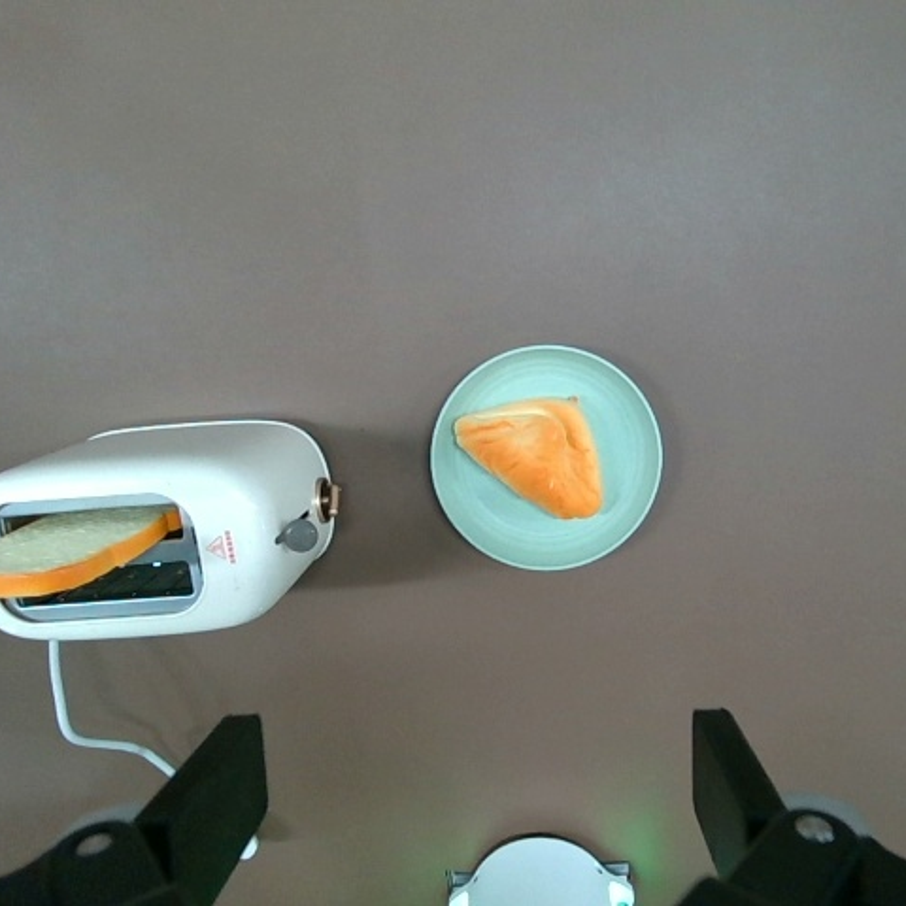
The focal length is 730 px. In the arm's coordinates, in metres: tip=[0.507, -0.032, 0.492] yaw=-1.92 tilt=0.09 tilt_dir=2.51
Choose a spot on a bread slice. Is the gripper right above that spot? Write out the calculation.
Bread slice: pixel (59, 548)
Going straight down, the gripper lands at: (534, 399)
Offset right in the image ≈ -0.304 m
Offset up in the image ≈ -0.064 m
Image right, in the arm's axes = (cos(yaw), sin(yaw)) = (cos(-1.92), sin(-1.92)) = (-0.342, -0.940)
Image up, in the arm's axes = (-sin(yaw), cos(yaw)) = (0.940, -0.342)
Move = offset right * image right + offset up * image up = -0.304 * (-0.342, -0.940) + (-0.064) * (0.940, -0.342) = (0.044, 0.308) m
Target = tip + move = (0.507, -0.032) + (0.044, 0.308) = (0.551, 0.276) m
Distance to move = sqrt(0.044^2 + 0.308^2) = 0.311 m
Lined up (within 0.02 m)? 0.311 >= 0.02, so no
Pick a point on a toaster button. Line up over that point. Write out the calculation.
Toaster button: pixel (301, 536)
Going straight down, the gripper lands at: (534, 399)
Offset right in the image ≈ -0.165 m
Offset up in the image ≈ -0.077 m
Image right, in the arm's axes = (cos(yaw), sin(yaw)) = (cos(-1.92), sin(-1.92)) = (-0.342, -0.940)
Image up, in the arm's axes = (-sin(yaw), cos(yaw)) = (0.940, -0.342)
Move = offset right * image right + offset up * image up = -0.165 * (-0.342, -0.940) + (-0.077) * (0.940, -0.342) = (-0.016, 0.181) m
Target = tip + move = (0.507, -0.032) + (-0.016, 0.181) = (0.491, 0.149) m
Distance to move = sqrt((-0.016)^2 + 0.181^2) = 0.182 m
Lined up before moving (within 0.02 m)? 0.182 >= 0.02, so no
